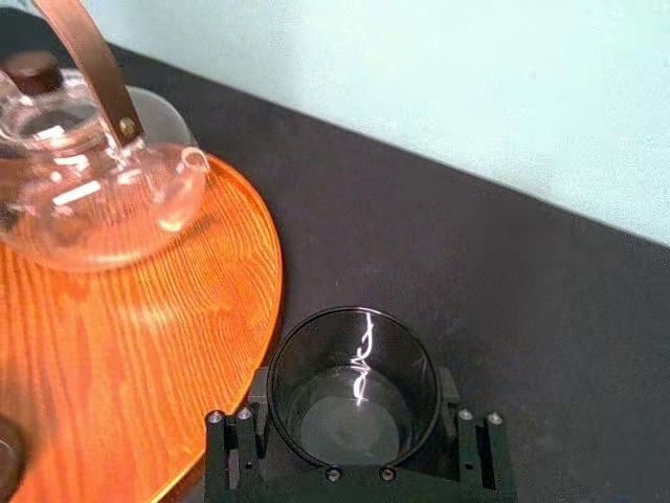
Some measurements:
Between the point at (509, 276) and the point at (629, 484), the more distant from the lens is the point at (509, 276).
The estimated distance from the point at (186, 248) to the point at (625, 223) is 33 cm.
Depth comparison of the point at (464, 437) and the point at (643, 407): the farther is the point at (643, 407).
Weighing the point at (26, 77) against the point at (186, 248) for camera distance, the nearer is the point at (26, 77).
